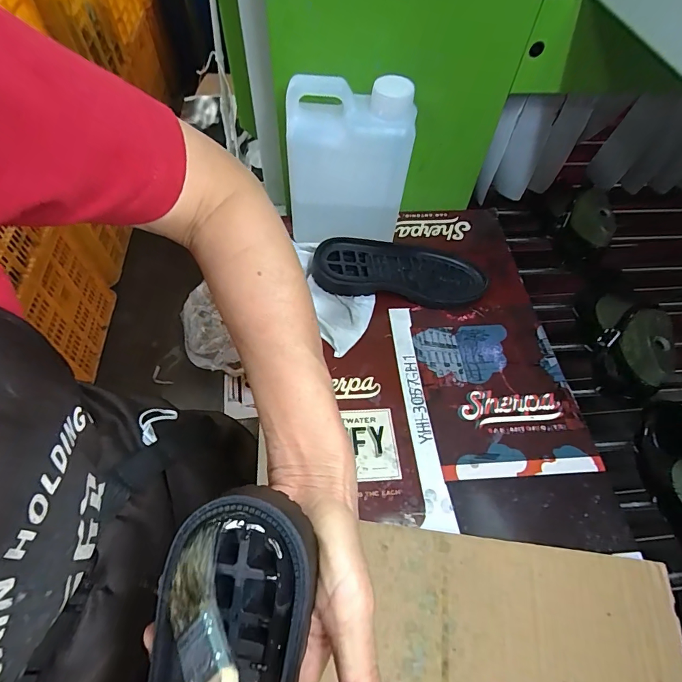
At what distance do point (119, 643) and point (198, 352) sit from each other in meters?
0.947

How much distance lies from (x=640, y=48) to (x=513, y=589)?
0.498 metres

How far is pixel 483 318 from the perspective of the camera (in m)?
0.493

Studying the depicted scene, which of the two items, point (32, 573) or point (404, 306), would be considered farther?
point (404, 306)

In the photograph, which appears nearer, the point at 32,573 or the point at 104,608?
the point at 32,573

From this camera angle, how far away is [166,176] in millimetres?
239

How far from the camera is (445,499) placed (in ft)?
1.197

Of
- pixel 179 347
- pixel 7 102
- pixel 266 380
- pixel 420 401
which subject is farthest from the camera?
pixel 179 347

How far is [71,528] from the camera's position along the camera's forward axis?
21.2 cm

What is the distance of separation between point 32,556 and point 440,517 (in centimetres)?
29.2

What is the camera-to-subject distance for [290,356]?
25.1 cm

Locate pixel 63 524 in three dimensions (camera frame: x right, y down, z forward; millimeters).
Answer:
(-140, 92, 204)

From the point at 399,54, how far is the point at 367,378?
0.377 m

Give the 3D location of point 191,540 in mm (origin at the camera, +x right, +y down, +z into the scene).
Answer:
(-68, 91, 185)

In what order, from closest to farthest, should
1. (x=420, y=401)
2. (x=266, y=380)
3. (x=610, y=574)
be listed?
(x=266, y=380), (x=610, y=574), (x=420, y=401)

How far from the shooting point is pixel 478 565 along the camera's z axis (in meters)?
0.324

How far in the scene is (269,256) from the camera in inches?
10.46

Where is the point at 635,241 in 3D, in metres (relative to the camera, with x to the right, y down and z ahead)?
(0.471, -0.160, 0.649)

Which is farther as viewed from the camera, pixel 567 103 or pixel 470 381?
pixel 567 103

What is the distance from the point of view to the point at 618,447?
449 millimetres

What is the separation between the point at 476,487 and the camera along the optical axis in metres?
0.372

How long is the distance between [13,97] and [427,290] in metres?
0.411

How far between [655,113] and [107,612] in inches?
30.24
